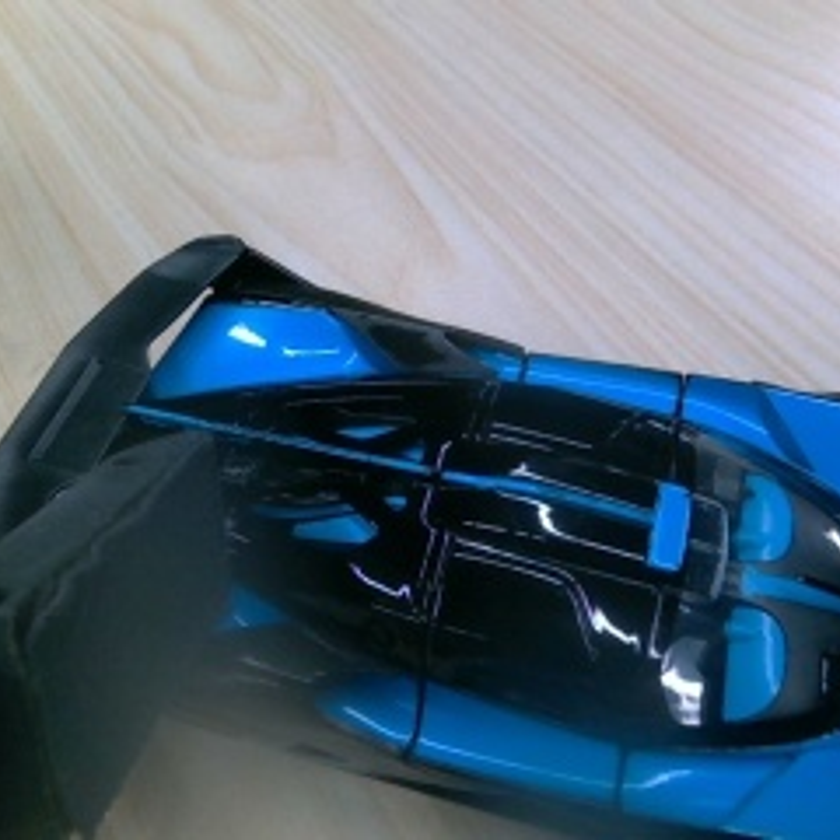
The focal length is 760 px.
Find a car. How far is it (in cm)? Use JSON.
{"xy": [565, 551], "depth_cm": 8.9}
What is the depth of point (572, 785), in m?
0.085
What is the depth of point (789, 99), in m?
0.193
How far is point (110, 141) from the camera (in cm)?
19.1
